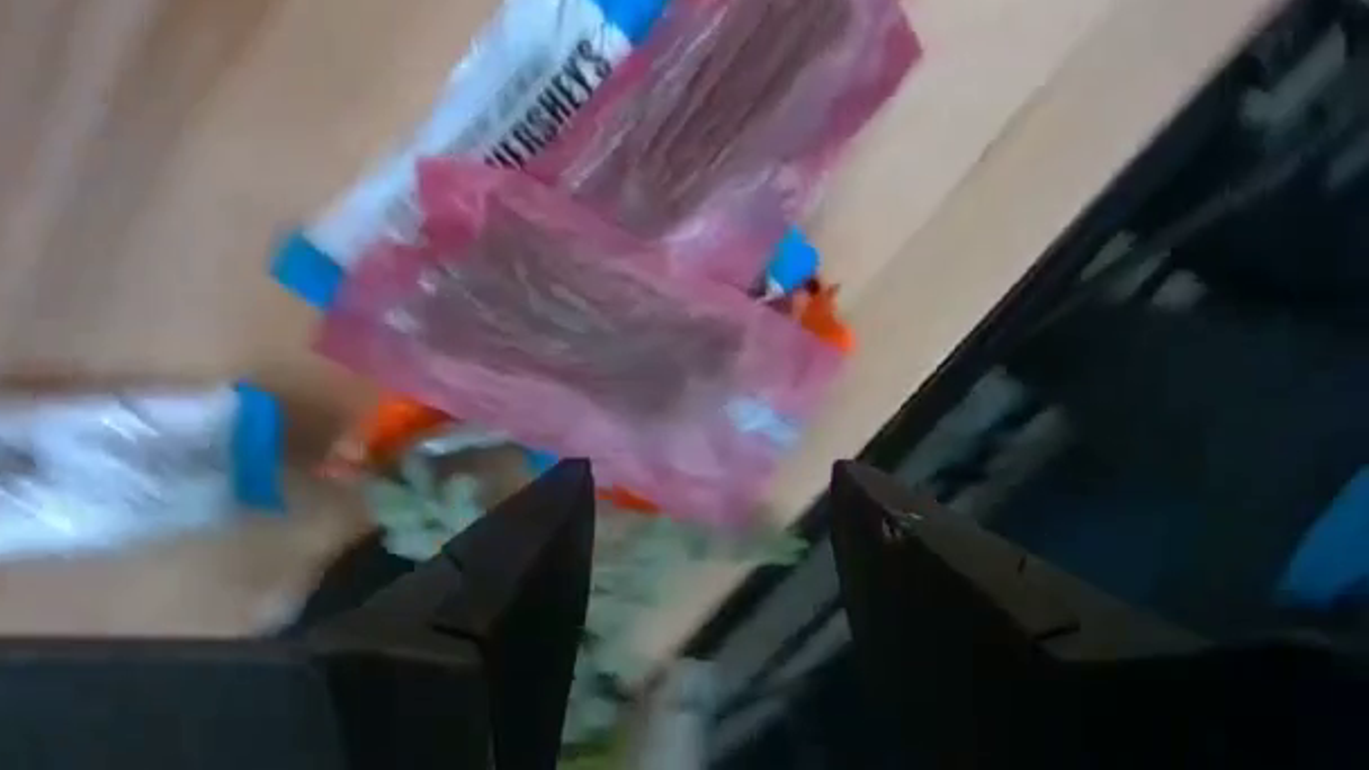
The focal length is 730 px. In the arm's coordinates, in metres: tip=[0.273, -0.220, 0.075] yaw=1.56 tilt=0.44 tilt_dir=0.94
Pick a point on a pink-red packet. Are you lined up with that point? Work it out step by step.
Pink-red packet: pixel (530, 320)
Going straight down, the gripper lands at: (602, 313)
Gap right in the image ≈ -0.015 m
Gap up in the image ≈ 0.002 m
Image right, in the arm's axes = (cos(yaw), sin(yaw)) = (cos(1.56), sin(1.56)) = (0.011, 1.000)
Image up, in the arm's axes = (-sin(yaw), cos(yaw)) = (-1.000, 0.011)
Move = gap right · image right + gap up · image up = -0.015 · (0.011, 1.000) + 0.002 · (-1.000, 0.011) = (-0.002, -0.015) m
New position = tip + move = (0.273, -0.220) + (-0.002, -0.015) = (0.271, -0.235) m
Distance to move = √((-0.002)² + (-0.015)²) = 0.015 m
Lined up (within 0.02 m)? 0.015 < 0.02, so yes
